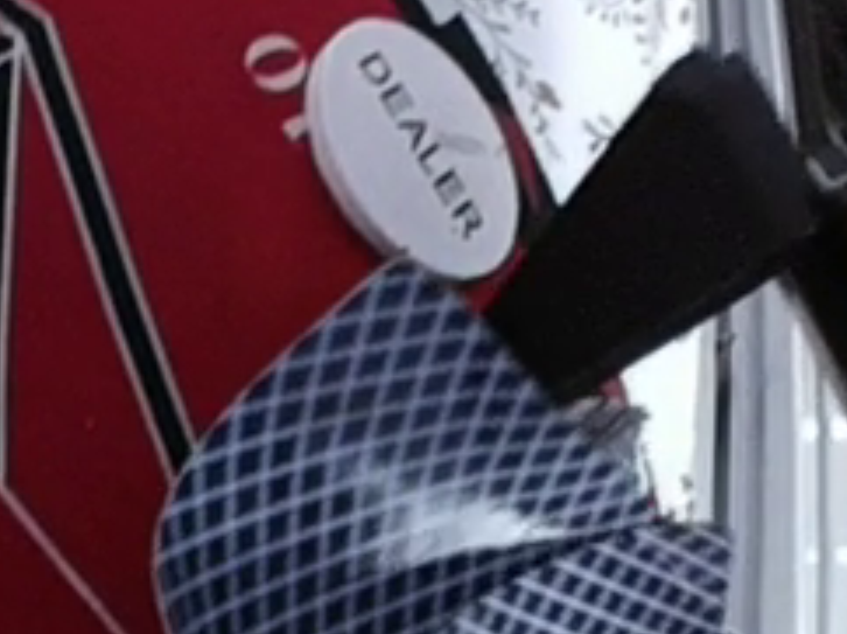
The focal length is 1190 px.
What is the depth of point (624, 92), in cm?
26.4
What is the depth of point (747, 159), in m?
0.106
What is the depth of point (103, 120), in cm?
15.1
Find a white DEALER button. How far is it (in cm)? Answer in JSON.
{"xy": [404, 134], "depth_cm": 18.9}
